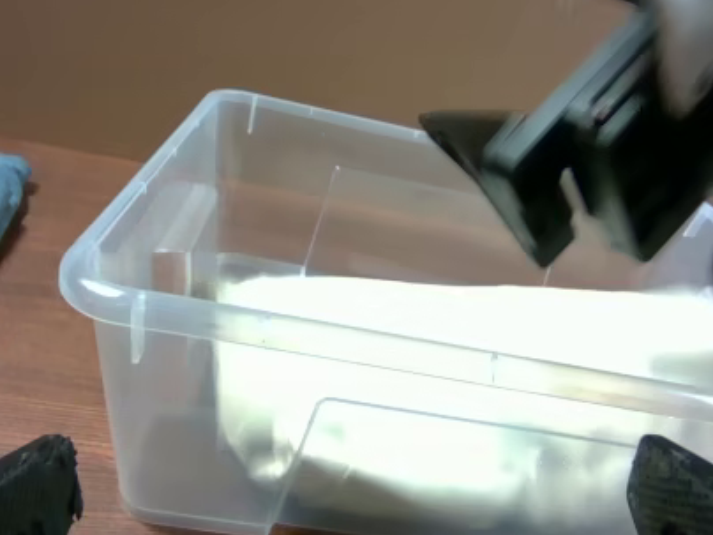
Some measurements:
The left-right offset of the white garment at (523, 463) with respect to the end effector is 7 cm right.
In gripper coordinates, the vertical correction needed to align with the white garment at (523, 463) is 11 cm down.
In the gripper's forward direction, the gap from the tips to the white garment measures 10 cm.
